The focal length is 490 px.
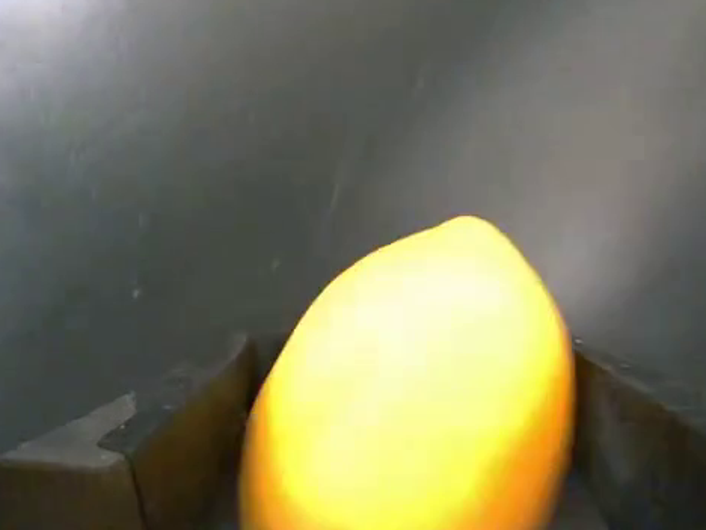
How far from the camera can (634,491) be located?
2.98 inches

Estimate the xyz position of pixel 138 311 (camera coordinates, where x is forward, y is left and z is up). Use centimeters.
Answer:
(13.5, 5.9, -1.3)

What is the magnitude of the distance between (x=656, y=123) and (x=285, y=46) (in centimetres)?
11.1

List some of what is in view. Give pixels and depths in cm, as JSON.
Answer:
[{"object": "lemon", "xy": [415, 391], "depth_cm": 8.5}]

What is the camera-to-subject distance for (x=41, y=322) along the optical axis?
0.136m

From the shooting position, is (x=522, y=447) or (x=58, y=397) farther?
(x=58, y=397)

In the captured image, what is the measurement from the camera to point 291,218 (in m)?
0.138

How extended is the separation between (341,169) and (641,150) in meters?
0.087

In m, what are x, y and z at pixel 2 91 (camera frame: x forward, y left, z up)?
(0.146, 0.105, 0.052)

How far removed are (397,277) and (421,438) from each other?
3.1 centimetres

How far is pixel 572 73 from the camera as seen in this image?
14.3cm

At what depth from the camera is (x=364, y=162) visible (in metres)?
0.140

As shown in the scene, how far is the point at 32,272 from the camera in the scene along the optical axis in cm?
13.8

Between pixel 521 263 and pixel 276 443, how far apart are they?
0.197 ft

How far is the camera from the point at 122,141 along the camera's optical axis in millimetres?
142

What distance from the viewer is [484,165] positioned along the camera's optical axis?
0.456 ft

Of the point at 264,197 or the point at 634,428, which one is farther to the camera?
the point at 264,197

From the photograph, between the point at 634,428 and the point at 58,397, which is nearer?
the point at 634,428
